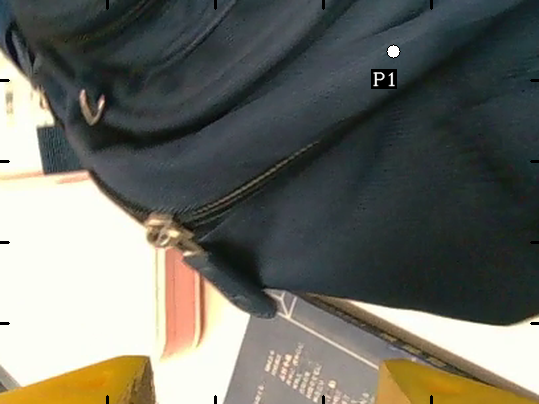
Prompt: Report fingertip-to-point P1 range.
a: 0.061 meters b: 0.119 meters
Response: a

